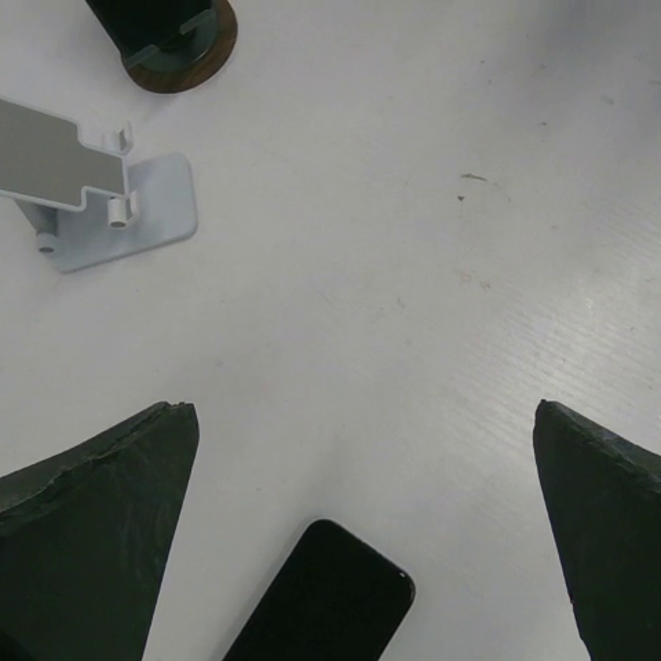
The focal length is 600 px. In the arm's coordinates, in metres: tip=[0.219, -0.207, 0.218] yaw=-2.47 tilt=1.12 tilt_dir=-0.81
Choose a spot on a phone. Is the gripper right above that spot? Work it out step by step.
Phone: at (336, 599)
Where the gripper would land: (433, 446)
Error right in the image ≈ -0.053 m
Error up in the image ≈ -0.082 m
Image right, in the arm's axes = (cos(yaw), sin(yaw)) = (cos(-2.47), sin(-2.47)) = (-0.783, -0.622)
Image up, in the arm's axes = (-sin(yaw), cos(yaw)) = (0.622, -0.783)
Move = error right × image right + error up × image up = -0.053 × (-0.783, -0.622) + (-0.082) × (0.622, -0.783) = (-0.010, 0.097) m
Target = tip + move = (0.219, -0.207) + (-0.010, 0.097) = (0.209, -0.110) m
Distance to move = √((-0.010)² + 0.097²) = 0.098 m
Lined up (within 0.02 m)? 0.098 ≥ 0.02, so no
